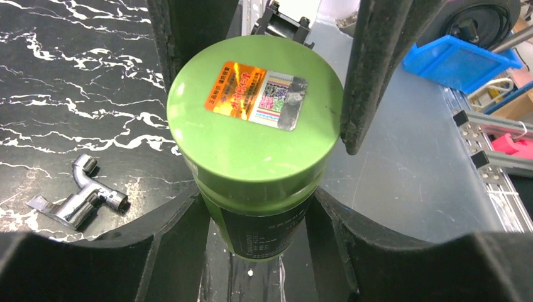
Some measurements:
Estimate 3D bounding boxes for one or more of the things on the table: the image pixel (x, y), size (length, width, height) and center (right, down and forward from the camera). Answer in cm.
- chrome metal faucet: [73, 211]; [8.3, 7.7, 2.8]; [-21.2, 5.5, 30.7] cm

